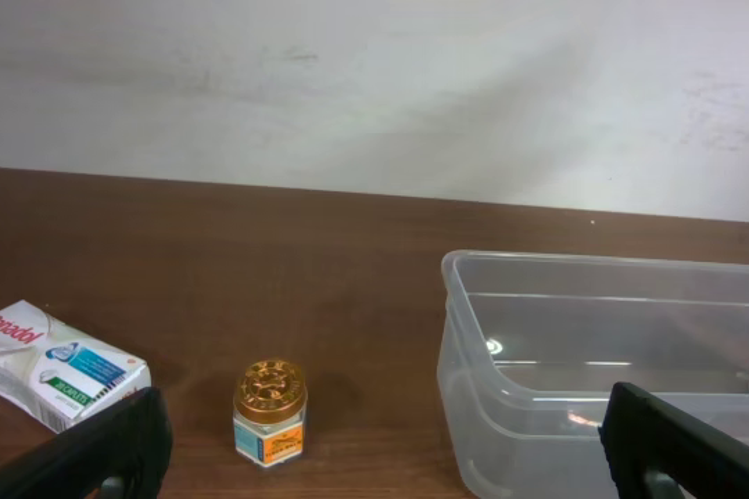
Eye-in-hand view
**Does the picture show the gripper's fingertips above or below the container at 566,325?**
below

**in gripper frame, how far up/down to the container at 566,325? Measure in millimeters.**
down by 133 mm

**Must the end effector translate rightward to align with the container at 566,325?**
yes

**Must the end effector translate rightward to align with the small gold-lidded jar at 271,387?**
no

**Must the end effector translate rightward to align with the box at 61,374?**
no

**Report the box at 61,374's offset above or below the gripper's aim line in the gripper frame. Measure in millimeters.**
down by 105 mm

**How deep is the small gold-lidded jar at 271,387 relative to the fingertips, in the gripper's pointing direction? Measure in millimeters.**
~117 mm

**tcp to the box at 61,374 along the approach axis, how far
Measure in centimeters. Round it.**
~13 cm

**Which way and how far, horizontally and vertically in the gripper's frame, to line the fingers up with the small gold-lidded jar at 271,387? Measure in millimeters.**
left by 66 mm, down by 103 mm

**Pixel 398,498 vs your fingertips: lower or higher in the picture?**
lower

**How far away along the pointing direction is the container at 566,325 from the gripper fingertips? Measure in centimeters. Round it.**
~22 cm

